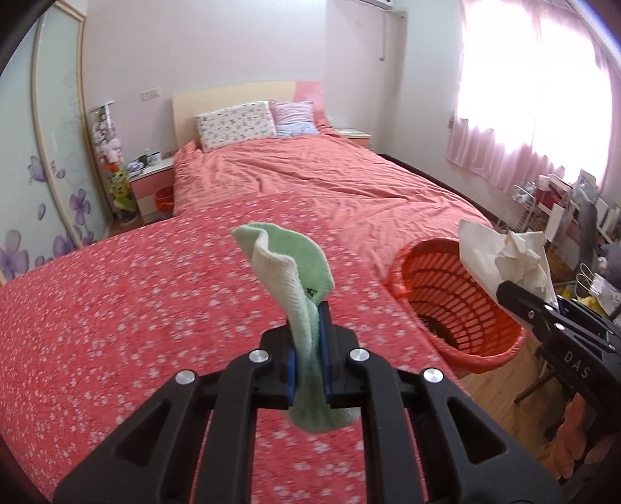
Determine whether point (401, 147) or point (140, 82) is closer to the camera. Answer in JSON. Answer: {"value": "point (140, 82)"}
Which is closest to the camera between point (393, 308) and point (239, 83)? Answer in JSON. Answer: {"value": "point (393, 308)"}
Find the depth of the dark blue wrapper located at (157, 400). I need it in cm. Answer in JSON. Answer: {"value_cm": null}
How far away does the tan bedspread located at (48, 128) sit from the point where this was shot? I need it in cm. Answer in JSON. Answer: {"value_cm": null}
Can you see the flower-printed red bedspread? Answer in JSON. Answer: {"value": true}
